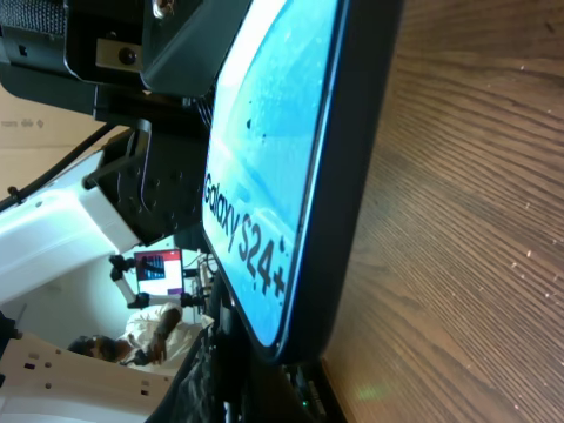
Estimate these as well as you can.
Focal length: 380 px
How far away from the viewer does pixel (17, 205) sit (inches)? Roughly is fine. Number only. 10
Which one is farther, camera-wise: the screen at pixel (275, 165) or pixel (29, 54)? pixel (29, 54)
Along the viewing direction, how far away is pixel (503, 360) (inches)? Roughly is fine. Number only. 8
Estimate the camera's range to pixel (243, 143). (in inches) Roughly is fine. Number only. 3
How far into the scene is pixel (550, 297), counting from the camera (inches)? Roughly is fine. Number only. 7
